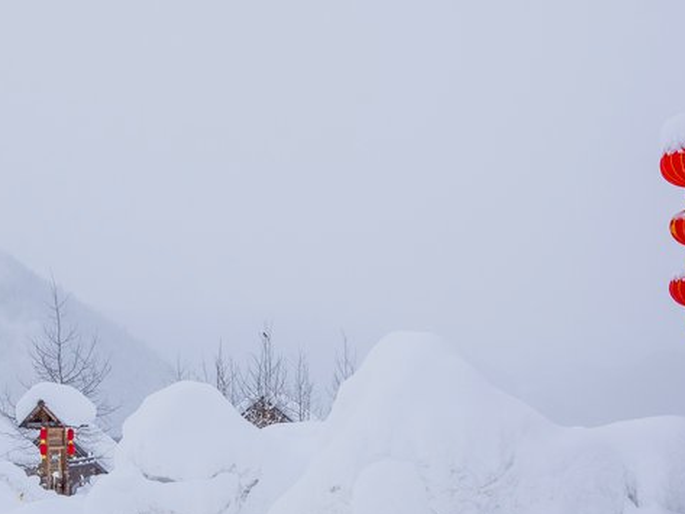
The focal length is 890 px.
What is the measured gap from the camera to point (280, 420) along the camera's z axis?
3992cm

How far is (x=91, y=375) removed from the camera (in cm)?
3867

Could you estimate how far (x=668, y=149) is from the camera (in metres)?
14.0

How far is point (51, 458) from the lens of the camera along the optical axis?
27073 mm

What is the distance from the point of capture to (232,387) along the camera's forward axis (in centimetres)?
4983

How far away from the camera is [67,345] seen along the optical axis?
134 ft

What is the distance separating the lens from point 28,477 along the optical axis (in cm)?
3276

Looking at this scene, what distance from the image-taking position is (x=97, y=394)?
135 ft

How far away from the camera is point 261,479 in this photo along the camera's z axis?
17308 millimetres
